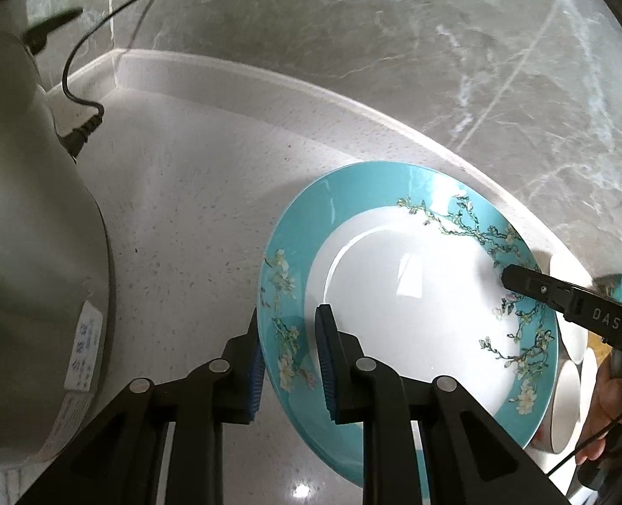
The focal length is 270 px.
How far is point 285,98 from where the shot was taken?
0.810 feet

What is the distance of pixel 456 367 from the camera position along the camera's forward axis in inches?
5.30

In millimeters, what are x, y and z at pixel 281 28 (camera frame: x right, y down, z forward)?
(-25, -219, 188)

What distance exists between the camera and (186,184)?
21.3 cm

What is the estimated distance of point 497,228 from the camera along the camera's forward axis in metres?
0.171

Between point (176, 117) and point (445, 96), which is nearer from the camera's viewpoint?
point (445, 96)

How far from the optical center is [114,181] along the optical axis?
0.192 m

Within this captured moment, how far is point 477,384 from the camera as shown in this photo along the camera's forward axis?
0.134 metres

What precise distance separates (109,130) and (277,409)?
1.091ft

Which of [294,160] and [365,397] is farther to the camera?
[294,160]

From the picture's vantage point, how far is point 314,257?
0.141 meters

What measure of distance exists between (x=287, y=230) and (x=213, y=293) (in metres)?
0.089

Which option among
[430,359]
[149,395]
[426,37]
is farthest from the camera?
[426,37]

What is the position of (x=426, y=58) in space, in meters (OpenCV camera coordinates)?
(0.111, -0.180, 0.180)

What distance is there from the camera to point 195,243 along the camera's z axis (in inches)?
7.55

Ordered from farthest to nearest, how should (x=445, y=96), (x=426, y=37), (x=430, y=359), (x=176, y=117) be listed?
(x=176, y=117) → (x=445, y=96) → (x=426, y=37) → (x=430, y=359)

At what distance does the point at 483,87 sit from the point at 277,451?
13.95 inches

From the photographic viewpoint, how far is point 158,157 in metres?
0.217

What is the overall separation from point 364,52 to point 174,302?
27.3cm

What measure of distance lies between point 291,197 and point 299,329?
5.69 inches

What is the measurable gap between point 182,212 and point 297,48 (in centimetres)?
19.5

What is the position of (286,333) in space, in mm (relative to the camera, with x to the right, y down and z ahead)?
(-10, 35, 111)
